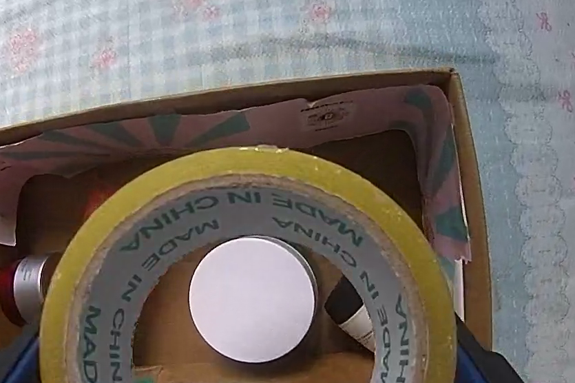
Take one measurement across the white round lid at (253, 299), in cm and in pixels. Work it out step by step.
Actual size ≈ 6.8 cm
Endpoints: (189, 299), (315, 299)
Size in the image = 315 − 189 = 126 px
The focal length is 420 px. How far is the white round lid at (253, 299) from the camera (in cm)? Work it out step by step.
Depth = focal length × actual size ÷ size in the image = 420 × 6.8 ÷ 126 = 22.7 cm
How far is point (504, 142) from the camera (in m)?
0.241
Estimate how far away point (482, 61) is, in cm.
24.3
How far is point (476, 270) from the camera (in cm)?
15.8
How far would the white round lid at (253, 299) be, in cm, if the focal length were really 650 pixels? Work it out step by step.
Depth = focal length × actual size ÷ size in the image = 650 × 6.8 ÷ 126 = 35.1 cm
